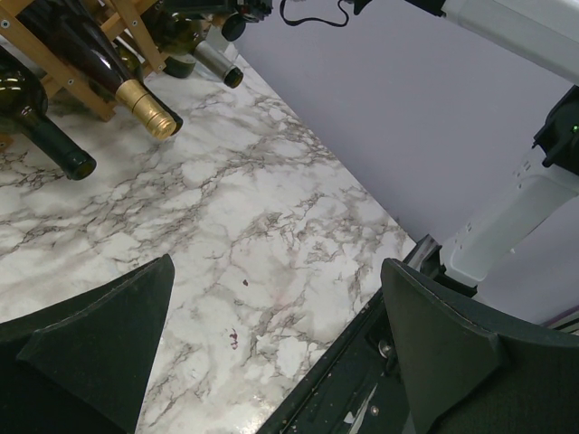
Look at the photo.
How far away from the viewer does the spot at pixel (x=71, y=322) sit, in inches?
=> ~3.2 in
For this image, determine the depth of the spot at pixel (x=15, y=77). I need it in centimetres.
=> ~35.0 cm
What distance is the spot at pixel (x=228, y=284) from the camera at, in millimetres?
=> ~465 mm
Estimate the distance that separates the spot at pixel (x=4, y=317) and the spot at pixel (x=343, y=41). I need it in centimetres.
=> ~79.1 cm
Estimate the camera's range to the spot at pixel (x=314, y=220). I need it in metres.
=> ~0.653 m
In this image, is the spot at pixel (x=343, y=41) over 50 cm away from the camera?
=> yes
